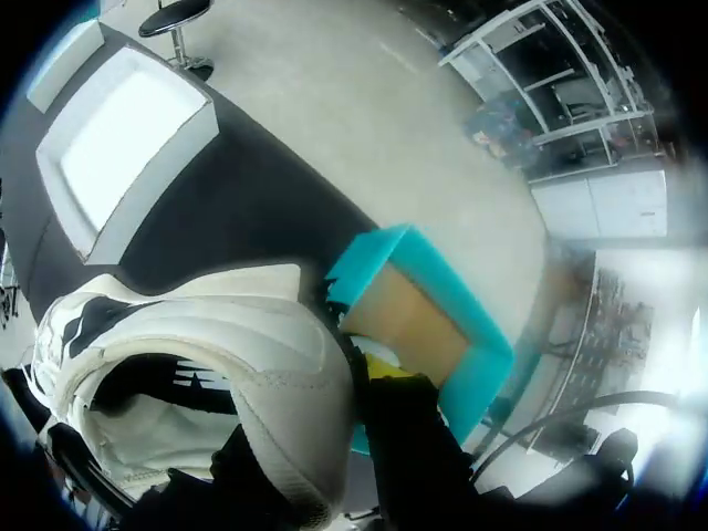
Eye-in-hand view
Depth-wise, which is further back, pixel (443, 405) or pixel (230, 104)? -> Pixel (443, 405).
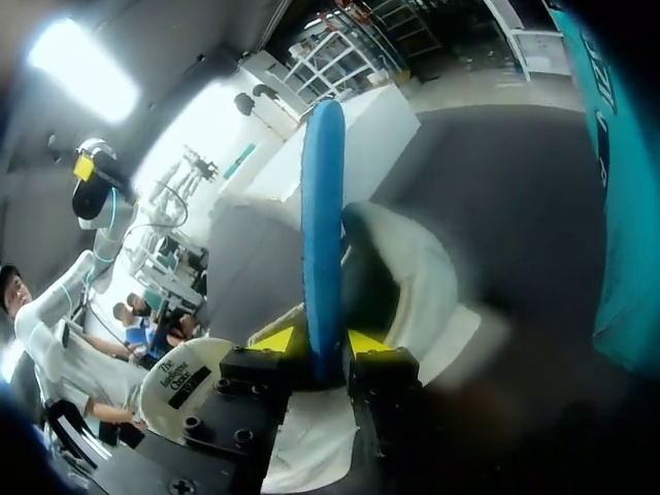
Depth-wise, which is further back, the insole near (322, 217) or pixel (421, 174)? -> Pixel (421, 174).
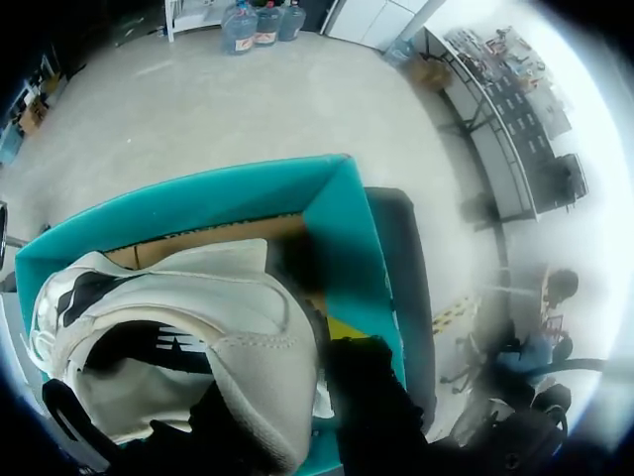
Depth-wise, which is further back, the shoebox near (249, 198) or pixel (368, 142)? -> Pixel (368, 142).
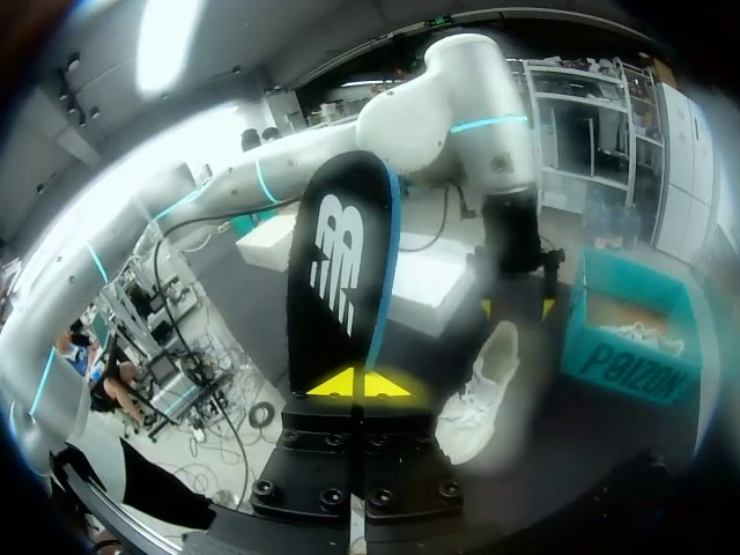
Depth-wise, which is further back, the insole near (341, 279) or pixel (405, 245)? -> Pixel (405, 245).
